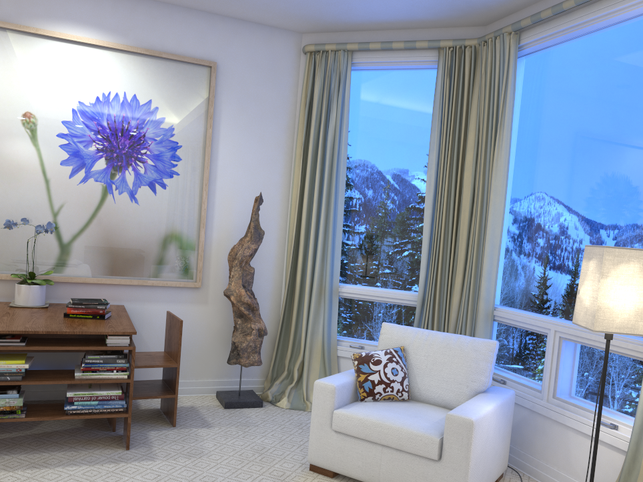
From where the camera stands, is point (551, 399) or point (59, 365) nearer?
point (551, 399)

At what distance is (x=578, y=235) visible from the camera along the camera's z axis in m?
2.95

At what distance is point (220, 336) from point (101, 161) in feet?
4.44

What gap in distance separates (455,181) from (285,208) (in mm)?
1171

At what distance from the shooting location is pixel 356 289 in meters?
3.95

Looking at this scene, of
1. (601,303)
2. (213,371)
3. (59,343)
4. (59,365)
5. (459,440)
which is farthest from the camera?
(213,371)

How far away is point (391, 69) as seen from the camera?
3.96m

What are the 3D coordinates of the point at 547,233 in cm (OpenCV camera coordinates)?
(121, -4, 315)

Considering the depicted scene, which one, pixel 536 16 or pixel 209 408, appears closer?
pixel 536 16

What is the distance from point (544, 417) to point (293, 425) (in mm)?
1426

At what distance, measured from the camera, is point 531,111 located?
3.35 metres

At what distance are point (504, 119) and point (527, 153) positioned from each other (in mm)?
230

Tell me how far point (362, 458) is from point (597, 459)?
3.50 feet

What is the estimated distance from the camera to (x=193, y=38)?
3.84 metres

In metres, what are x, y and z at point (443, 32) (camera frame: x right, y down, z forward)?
(0.76, -1.30, 3.77)

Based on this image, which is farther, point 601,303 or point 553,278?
point 553,278

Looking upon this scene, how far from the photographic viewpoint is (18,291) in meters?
3.35

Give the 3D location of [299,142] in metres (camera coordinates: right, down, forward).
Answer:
(-0.15, -0.67, 4.06)

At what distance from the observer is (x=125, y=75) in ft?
12.1

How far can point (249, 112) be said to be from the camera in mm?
3994

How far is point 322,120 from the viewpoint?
3956 millimetres

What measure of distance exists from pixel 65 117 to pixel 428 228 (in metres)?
2.30

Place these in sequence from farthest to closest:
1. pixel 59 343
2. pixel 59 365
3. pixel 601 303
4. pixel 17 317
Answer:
pixel 59 365 → pixel 17 317 → pixel 59 343 → pixel 601 303
